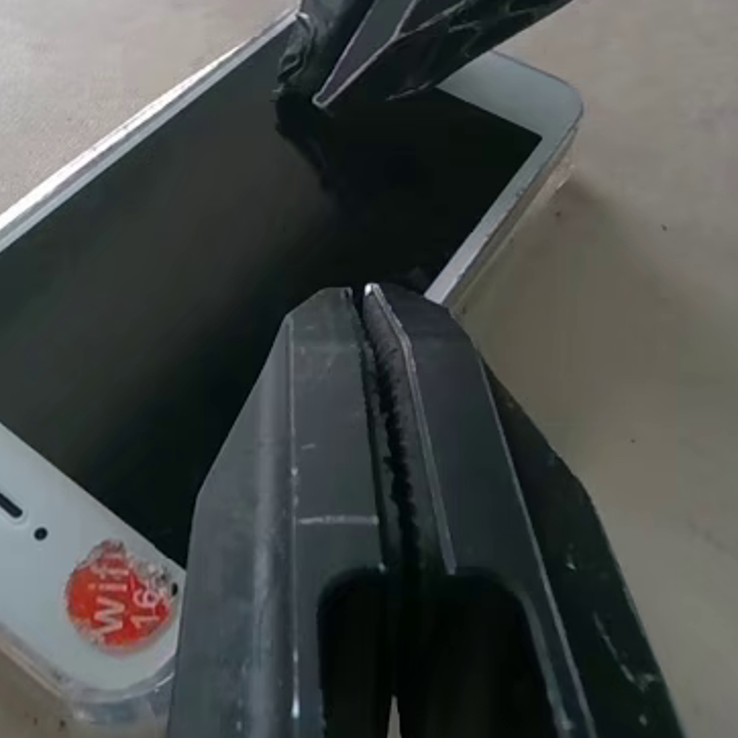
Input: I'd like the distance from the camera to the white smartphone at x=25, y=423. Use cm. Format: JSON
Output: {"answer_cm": 9.6}
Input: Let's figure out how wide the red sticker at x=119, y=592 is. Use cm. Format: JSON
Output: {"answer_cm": 1.1}
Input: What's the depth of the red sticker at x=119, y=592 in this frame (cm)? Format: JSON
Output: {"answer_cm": 8.4}
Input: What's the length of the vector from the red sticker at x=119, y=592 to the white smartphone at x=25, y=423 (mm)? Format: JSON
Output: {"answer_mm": 24}
